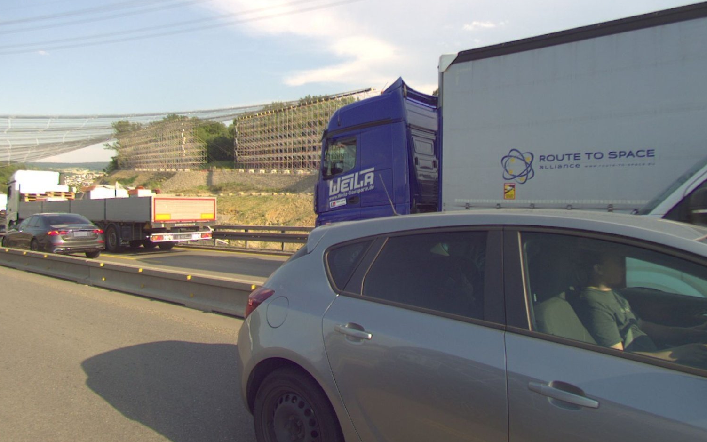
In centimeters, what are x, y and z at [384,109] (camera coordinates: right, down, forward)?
(59, -207, 898)

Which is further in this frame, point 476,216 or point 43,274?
point 43,274

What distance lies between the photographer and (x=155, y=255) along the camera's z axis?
1592 cm

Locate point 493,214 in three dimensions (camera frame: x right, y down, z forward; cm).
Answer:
(93, -4, 321)

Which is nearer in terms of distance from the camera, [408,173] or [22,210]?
[408,173]

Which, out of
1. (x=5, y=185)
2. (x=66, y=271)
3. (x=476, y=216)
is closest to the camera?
(x=476, y=216)

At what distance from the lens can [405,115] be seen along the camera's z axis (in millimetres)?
8661

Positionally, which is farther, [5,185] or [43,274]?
[5,185]

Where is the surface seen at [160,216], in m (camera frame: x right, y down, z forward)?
(-6.35, -0.14, 15.01)

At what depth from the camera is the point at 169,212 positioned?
15.3 m

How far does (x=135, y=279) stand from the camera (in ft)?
26.6

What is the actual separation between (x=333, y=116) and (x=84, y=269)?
609cm

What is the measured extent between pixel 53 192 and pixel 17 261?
1447 cm

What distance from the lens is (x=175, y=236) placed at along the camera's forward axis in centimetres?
1552

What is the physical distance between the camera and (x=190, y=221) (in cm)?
1592

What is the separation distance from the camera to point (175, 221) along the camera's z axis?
50.8ft

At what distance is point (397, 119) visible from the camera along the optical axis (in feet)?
28.9

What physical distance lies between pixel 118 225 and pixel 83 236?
329cm

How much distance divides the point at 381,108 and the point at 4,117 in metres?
75.6

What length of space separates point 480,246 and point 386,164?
6945mm

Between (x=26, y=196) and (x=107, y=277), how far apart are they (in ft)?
60.4

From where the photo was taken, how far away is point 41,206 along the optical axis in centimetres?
2101

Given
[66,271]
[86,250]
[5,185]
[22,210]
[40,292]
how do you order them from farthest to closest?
[5,185]
[22,210]
[86,250]
[66,271]
[40,292]
